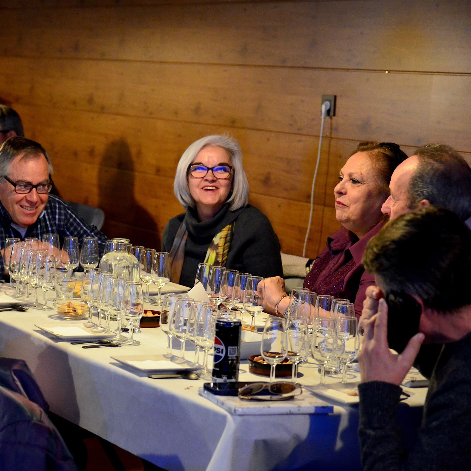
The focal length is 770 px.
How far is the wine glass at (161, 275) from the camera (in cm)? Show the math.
Opposite edges: (160, 251), (160, 305)
Real span ≈ 20.9 cm
Span in pixels = 305 − 251 = 54 px
Depth = focal length × real span / span in pixels = 770 × 20.9 / 54 = 298.0 cm
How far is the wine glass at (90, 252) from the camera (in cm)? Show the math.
Opposite edges: (89, 236), (89, 270)
Real span ≈ 13.8 cm
Span in pixels = 270 − 236 = 34 px
Depth = focal length × real span / span in pixels = 770 × 13.8 / 34 = 312.5 cm
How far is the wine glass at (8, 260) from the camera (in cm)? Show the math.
Opposite edges: (11, 237), (11, 286)
Real span ≈ 19.4 cm
Span in pixels = 286 − 237 = 49 px
Depth = focal length × real span / span in pixels = 770 × 19.4 / 49 = 304.9 cm
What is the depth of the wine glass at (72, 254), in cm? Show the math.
Opposite edges: (71, 236), (71, 276)
Real span ≈ 16.5 cm
Span in pixels = 276 − 236 = 40 px
Depth = focal length × real span / span in pixels = 770 × 16.5 / 40 = 317.6 cm
